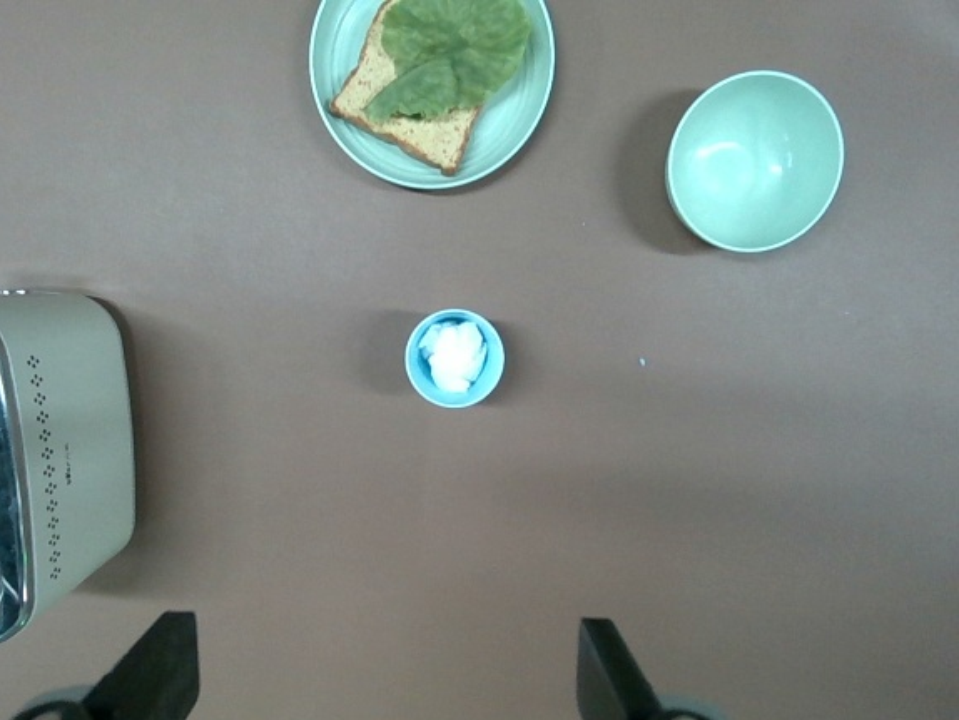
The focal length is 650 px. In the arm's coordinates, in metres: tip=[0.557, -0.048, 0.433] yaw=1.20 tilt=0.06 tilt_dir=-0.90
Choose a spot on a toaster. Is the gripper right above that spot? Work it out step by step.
Toaster: pixel (10, 405)
Where the gripper would land: (432, 409)
Error right in the picture: about -0.277 m
Error up in the picture: about 0.034 m
Picture right, in the arm's axes = (cos(yaw), sin(yaw)) = (cos(1.20), sin(1.20)) = (0.362, 0.932)
Picture up, in the arm's axes = (-sin(yaw), cos(yaw)) = (-0.932, 0.362)
Move = error right * picture right + error up * picture up = -0.277 * (0.362, 0.932) + 0.034 * (-0.932, 0.362) = (-0.132, -0.246) m
Target = tip + move = (0.557, -0.048) + (-0.132, -0.246) = (0.425, -0.294) m
Length of the move = sqrt((-0.132)^2 + (-0.246)^2) = 0.279 m
Lined up (within 0.02 m)? 0.279 >= 0.02, so no
